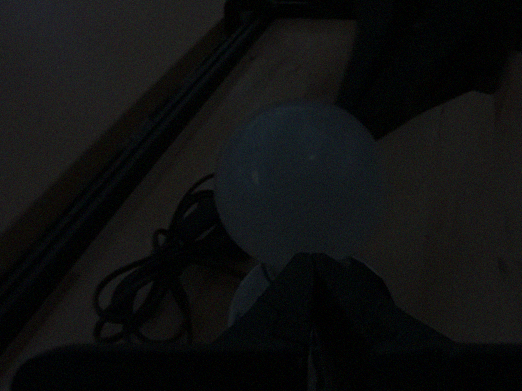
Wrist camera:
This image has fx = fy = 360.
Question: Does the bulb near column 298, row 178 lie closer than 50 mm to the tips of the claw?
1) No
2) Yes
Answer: 2

